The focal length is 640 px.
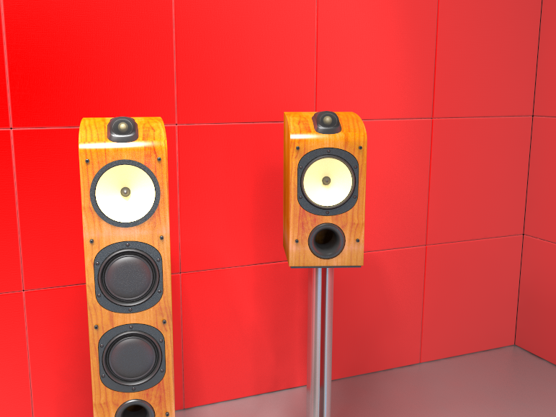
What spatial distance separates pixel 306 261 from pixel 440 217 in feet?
3.30

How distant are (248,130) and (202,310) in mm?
641

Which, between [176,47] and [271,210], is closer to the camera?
[176,47]

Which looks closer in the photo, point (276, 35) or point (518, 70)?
point (276, 35)

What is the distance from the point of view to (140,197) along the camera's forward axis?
1529 millimetres

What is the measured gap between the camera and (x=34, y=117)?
188cm

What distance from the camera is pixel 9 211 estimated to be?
1.90 metres

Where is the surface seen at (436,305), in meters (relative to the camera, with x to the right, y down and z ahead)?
(0.64, 0.40, 2.62)

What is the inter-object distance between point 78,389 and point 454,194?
5.19 feet

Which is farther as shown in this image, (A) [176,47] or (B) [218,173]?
(B) [218,173]

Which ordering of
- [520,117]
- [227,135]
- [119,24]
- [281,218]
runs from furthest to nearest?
[520,117]
[281,218]
[227,135]
[119,24]

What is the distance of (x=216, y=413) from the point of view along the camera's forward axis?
7.31 feet

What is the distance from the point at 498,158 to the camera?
2.62 meters

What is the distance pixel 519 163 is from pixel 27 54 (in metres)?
1.93

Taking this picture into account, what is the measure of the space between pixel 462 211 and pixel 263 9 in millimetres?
1140

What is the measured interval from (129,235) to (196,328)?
776mm

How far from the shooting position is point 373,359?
2.54 meters

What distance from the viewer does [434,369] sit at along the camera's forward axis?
8.51 feet

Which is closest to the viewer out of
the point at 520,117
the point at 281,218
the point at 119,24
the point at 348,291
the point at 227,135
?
the point at 119,24

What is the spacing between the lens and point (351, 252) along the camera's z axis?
173 cm

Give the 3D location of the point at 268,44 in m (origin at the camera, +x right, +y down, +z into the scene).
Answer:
(-0.03, -0.55, 2.14)

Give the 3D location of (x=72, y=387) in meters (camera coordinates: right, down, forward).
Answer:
(-0.67, 0.59, 2.07)

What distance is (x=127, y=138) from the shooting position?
1492 millimetres
